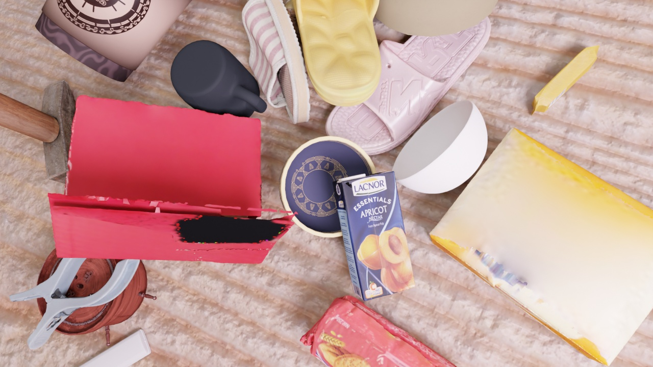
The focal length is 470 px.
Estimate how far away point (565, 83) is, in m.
0.51
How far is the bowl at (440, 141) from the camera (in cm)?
50.8
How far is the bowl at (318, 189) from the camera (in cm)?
54.5
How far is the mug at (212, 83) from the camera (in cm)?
59.8
